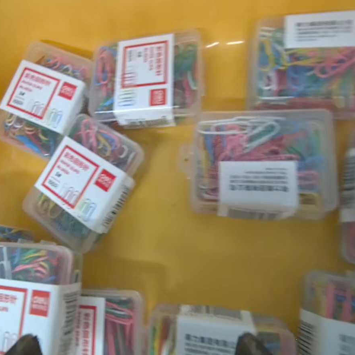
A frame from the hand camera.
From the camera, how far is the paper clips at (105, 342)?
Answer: 13.0 centimetres
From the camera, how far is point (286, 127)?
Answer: 15.1 centimetres
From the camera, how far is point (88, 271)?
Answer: 16.3 centimetres
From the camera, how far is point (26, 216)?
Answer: 17.4 centimetres
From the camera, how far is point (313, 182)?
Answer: 14.1 centimetres
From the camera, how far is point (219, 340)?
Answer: 12.4 centimetres
